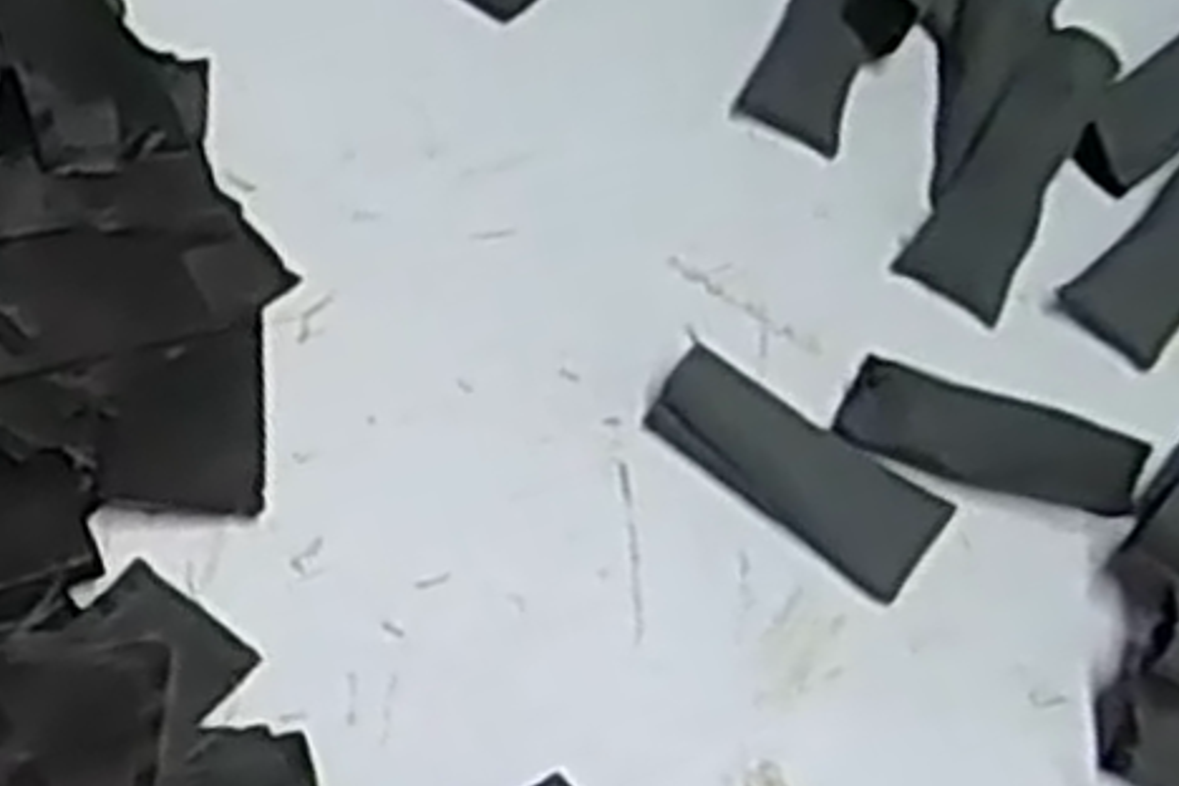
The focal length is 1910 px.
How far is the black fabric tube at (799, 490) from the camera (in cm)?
64.7
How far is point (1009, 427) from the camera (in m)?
0.632
